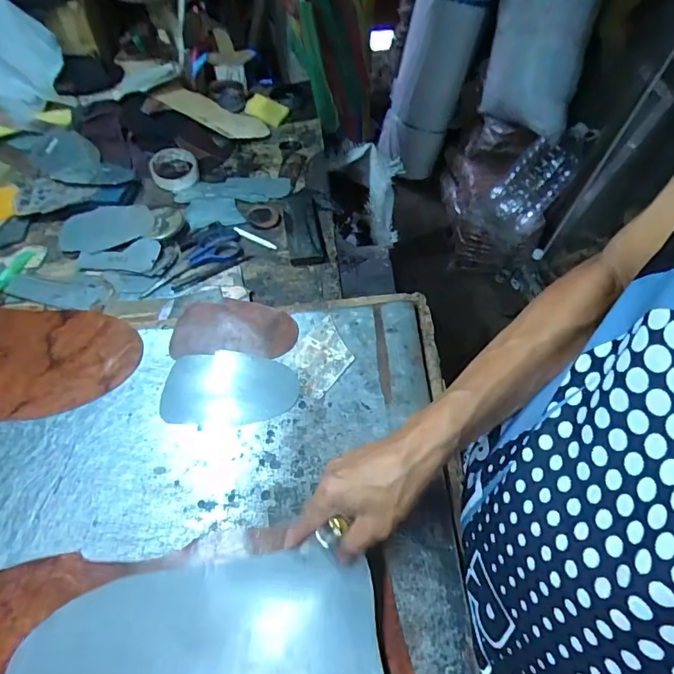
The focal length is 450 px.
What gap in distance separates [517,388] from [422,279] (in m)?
1.510

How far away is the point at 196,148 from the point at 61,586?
2.567 ft

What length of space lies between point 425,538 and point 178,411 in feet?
1.008

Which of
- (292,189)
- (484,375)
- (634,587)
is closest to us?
(634,587)

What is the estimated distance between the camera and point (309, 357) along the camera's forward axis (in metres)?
0.560

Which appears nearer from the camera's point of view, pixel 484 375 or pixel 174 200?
pixel 484 375

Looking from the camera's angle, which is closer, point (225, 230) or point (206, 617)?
point (206, 617)

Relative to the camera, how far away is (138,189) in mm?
835

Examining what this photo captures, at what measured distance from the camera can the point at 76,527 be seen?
18.31 inches

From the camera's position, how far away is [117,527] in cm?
46.2

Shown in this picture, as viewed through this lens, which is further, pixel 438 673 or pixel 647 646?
pixel 438 673

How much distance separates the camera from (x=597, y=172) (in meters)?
1.531

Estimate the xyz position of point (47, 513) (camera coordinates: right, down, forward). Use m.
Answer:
(-0.305, 0.186, 0.476)

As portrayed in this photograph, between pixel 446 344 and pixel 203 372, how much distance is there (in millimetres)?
1313

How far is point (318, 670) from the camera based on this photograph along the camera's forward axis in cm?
37.6

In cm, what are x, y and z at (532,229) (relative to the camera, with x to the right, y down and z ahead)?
(72.5, -39.9, 167.7)

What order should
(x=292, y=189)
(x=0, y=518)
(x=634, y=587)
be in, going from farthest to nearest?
(x=292, y=189) → (x=0, y=518) → (x=634, y=587)

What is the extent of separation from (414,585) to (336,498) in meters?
0.133

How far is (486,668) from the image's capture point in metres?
0.348

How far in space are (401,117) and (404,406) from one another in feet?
6.675

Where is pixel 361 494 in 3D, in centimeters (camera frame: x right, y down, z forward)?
(1.9, 12.3, 35.3)

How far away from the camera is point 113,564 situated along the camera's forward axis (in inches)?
17.25

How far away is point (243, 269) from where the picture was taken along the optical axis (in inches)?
27.33
